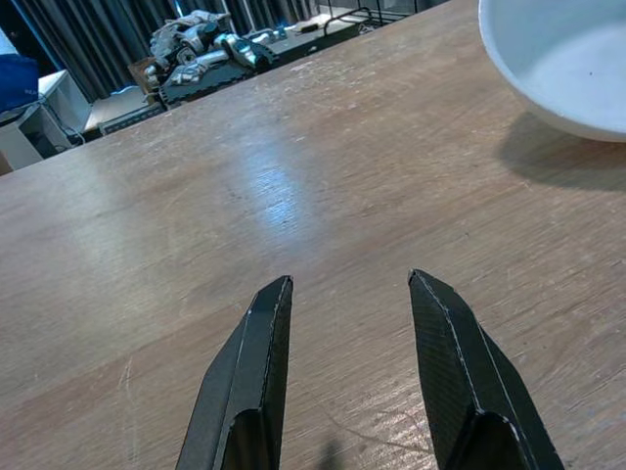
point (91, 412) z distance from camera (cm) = 16.5
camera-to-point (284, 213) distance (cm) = 24.1
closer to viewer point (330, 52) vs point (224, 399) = point (224, 399)
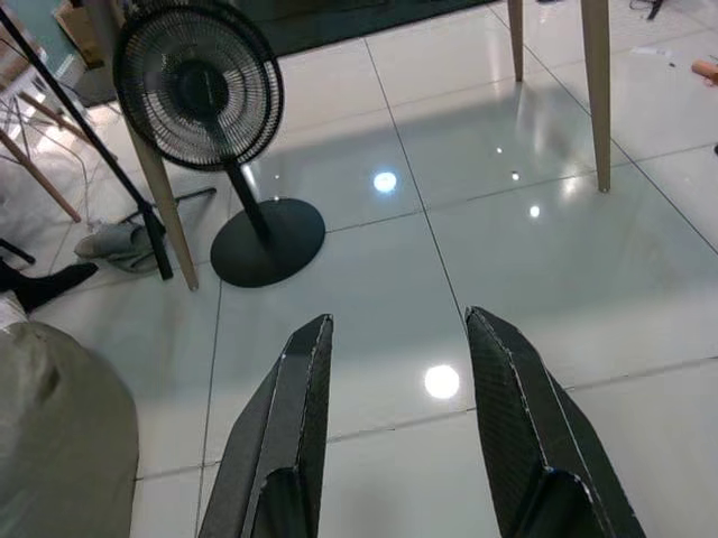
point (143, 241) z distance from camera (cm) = 130.4
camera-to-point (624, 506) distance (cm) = 6.3
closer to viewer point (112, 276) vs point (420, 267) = point (420, 267)
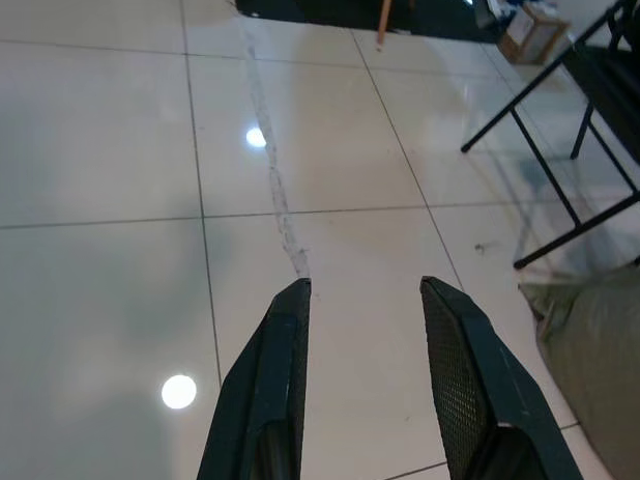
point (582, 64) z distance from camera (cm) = 92.1
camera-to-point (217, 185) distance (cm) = 95.7
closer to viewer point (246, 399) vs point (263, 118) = point (246, 399)
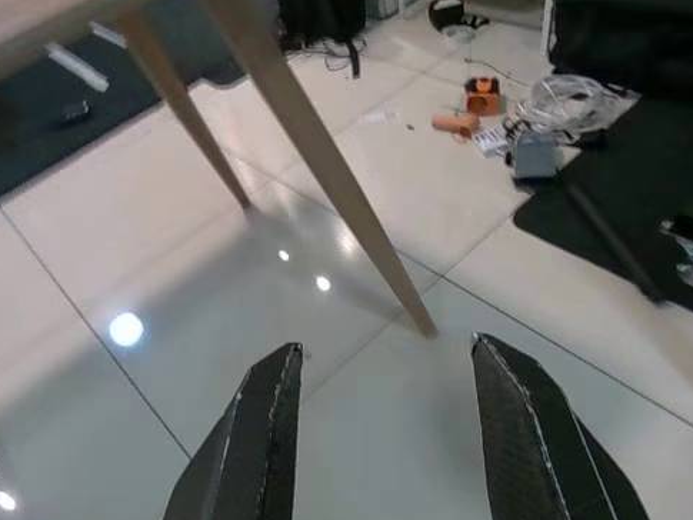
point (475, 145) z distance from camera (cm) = 140.9
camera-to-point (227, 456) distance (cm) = 7.6
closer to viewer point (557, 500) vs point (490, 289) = point (557, 500)
